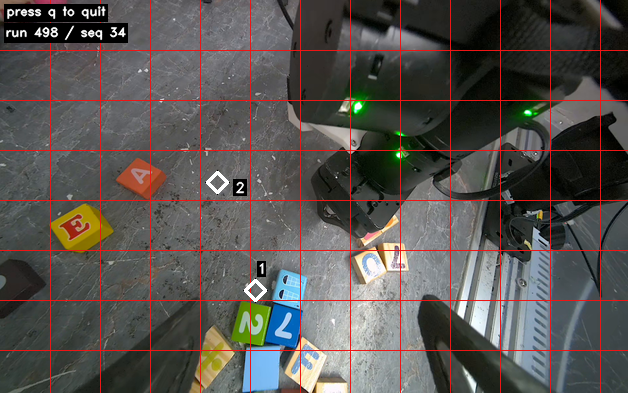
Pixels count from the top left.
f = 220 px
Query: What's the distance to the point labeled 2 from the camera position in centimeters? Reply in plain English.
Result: About 25.7 cm from the camera.
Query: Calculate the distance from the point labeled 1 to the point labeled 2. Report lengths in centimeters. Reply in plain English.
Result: ~12.1 cm
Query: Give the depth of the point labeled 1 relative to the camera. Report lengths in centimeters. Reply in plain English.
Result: The depth is 22.4 cm.
